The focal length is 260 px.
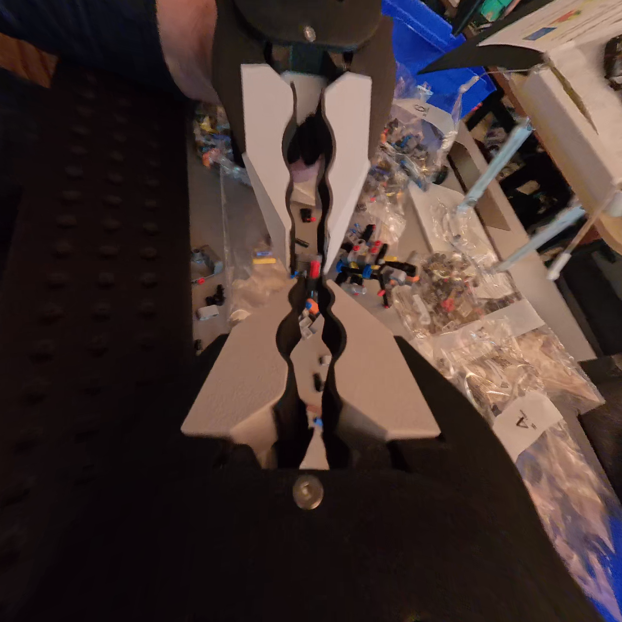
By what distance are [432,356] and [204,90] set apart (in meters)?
0.33

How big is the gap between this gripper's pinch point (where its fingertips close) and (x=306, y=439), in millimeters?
120

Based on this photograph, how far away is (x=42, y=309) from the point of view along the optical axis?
14.8 cm

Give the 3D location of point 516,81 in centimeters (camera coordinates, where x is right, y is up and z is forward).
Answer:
(26.3, 29.4, 33.4)

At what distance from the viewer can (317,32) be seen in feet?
0.41

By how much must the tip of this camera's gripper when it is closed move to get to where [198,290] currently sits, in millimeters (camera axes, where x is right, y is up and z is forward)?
(-92, 2, 59)

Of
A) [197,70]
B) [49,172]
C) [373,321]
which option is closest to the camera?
[373,321]

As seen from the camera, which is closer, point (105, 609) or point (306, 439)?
point (105, 609)

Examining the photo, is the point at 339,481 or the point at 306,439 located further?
the point at 306,439

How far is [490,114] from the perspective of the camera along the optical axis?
219.7 cm

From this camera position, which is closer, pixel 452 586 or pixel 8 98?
pixel 452 586

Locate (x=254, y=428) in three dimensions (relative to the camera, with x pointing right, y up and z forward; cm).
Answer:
(-1.4, -3.0, 6.6)

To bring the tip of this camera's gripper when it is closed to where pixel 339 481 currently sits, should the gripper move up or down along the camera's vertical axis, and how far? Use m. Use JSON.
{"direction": "down", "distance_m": 0.048}

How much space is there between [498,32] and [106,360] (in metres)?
0.67

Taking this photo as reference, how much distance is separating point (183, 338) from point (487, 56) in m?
0.56

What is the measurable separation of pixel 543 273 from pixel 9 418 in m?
0.75

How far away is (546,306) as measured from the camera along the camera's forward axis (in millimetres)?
475

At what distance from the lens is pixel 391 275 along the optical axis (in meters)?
0.23

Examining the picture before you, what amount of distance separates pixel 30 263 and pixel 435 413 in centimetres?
22.3

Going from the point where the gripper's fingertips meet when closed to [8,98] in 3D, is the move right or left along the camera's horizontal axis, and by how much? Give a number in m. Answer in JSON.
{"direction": "left", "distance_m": 0.347}

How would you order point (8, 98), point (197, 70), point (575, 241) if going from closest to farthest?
point (197, 70) < point (575, 241) < point (8, 98)

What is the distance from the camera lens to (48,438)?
0.13 metres

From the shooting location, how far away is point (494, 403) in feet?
0.93

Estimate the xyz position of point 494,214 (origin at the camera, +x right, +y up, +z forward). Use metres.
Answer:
(0.383, 0.201, 0.545)

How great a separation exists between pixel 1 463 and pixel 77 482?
0.03 metres

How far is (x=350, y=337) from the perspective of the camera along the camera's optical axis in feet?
0.31

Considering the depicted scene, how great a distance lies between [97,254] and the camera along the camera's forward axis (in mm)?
171
